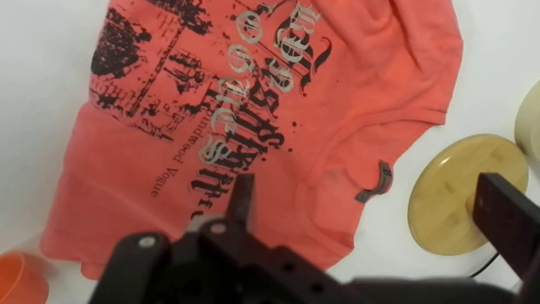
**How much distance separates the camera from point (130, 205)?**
0.343 m

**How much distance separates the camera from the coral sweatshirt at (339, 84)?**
0.380 m

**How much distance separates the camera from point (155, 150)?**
0.333 m

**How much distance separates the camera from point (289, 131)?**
0.376 m

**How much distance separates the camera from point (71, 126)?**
0.341 m

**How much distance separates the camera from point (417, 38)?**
0.386 m

